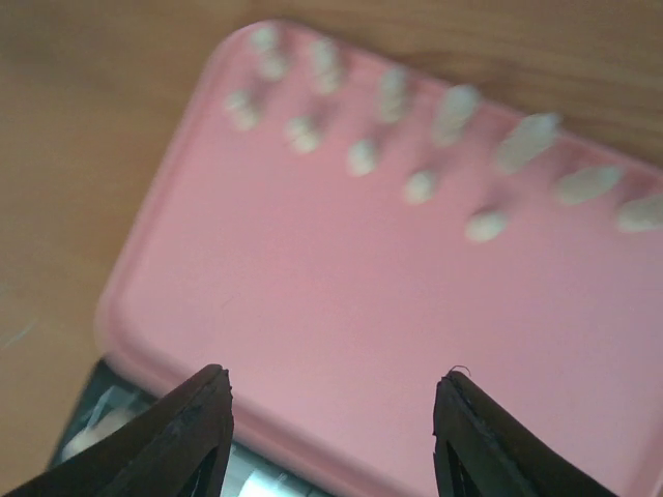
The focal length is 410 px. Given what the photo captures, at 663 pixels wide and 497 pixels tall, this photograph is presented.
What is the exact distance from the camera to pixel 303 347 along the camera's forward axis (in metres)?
0.231

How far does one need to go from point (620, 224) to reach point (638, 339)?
6.0cm

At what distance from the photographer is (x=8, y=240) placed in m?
0.262

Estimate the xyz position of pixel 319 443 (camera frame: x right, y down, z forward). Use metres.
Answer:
(-0.007, 0.110, 0.227)

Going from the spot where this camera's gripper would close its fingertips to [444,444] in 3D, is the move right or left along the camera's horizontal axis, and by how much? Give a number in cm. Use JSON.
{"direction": "right", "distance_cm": 2.3}

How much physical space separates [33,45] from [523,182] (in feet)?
1.055

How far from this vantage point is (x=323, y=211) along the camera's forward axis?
0.234 metres

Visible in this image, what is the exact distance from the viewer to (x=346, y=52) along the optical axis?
232 millimetres

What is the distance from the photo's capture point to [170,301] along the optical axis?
243mm

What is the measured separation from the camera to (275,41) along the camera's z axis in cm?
23.7

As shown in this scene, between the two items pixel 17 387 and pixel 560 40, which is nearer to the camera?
pixel 560 40

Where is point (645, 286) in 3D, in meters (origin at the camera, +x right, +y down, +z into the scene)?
(0.163, 0.020, 0.209)

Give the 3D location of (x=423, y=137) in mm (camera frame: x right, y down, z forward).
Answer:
(51, -62, 227)

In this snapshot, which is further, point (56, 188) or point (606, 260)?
point (56, 188)

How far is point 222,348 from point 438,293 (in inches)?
5.05

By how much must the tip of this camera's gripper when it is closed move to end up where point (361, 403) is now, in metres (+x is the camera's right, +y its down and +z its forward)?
(0.015, 0.053, 0.130)

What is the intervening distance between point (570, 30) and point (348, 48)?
0.405 ft

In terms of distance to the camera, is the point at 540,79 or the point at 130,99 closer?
the point at 540,79

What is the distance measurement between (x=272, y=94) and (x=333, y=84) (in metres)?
0.037

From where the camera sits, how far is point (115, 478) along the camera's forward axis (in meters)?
0.049

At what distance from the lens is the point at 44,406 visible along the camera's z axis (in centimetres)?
25.3

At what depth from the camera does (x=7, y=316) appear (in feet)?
0.850

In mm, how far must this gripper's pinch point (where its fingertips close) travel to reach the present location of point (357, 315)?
134

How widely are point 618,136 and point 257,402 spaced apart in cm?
24.8

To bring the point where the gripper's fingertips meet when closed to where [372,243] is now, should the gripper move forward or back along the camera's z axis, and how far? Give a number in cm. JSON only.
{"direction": "forward", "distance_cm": 13.4}
